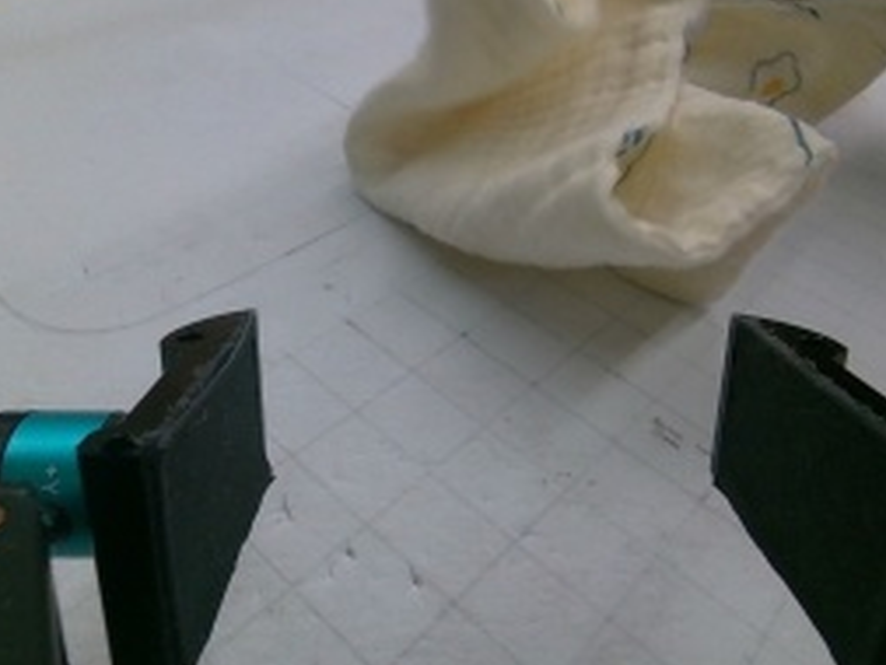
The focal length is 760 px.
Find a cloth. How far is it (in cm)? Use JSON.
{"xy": [583, 138], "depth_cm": 19.8}
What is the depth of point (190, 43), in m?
0.318
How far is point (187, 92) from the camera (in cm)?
28.5
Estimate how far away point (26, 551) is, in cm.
6.1
